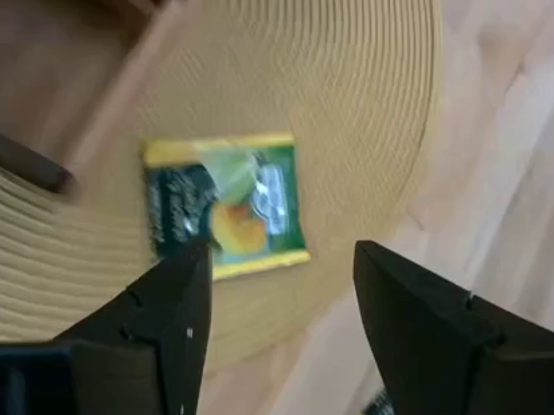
Query: Is the yellow-green tea sachet at x=226, y=204 inside 200 millimeters of the manipulator's finger tips?
Options: Yes | No
Result: Yes
